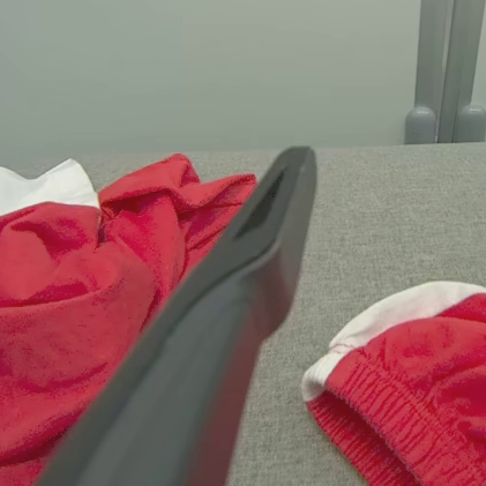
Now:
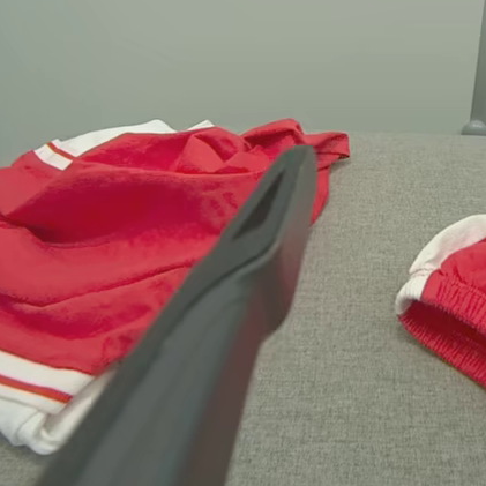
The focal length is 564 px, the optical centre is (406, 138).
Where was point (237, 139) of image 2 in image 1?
[85, 214]
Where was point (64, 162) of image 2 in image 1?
out of view
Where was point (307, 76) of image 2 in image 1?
[221, 69]
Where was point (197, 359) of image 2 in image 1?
on the gripper
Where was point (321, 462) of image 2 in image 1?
out of view
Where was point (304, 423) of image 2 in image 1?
out of view
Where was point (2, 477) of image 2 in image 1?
out of view
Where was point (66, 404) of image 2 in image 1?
out of view
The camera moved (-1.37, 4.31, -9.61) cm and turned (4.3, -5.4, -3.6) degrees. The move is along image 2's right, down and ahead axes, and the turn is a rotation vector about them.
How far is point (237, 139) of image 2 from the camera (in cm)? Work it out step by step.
Match in image 1: (85, 214)
Lens distortion: small
Corrected for the turn = (85, 214) rotated by (-4.3, 5.4, 3.6) degrees = (144, 235)
Disparity in y = 235 - 139 = 96 px
Pixels from centre = 235 - 138 = 97 px
Depth = (focal length × move down - pixels from centre × move ahead) / disparity = (564 × 4.31 - 97 × (-9.61)) / 96 = (2430.84 - (-932.17)) / 96 = 3363.01 / 96 = 35.0 cm
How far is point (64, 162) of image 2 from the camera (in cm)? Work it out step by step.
Match in image 1: out of view, so can't triangulate
Estimated depth ≈ 37.5 cm
